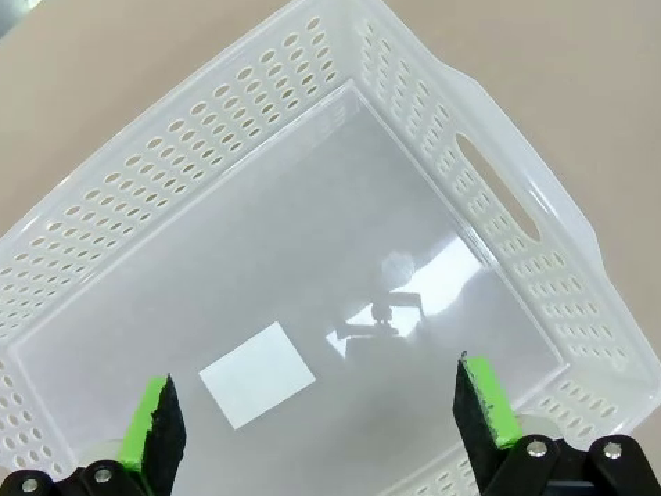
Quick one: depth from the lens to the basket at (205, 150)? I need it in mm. 226
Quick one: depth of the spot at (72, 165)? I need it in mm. 263
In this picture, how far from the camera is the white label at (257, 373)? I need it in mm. 243
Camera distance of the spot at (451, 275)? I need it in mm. 238
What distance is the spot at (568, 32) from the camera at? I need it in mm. 242
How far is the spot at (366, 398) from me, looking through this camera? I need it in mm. 237
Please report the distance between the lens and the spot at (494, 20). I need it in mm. 247
